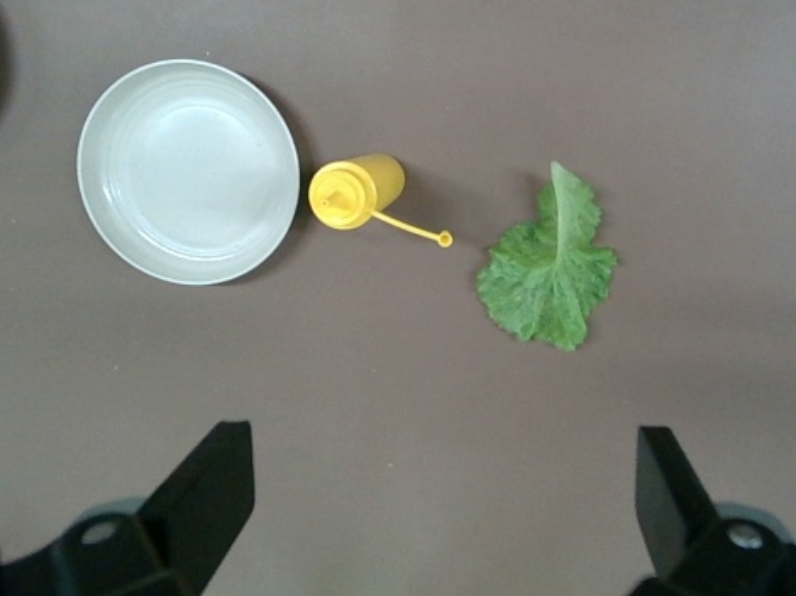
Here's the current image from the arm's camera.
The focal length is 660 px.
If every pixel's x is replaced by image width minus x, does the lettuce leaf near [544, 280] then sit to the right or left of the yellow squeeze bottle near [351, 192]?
left

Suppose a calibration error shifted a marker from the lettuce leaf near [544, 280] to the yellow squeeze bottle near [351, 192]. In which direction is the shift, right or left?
left

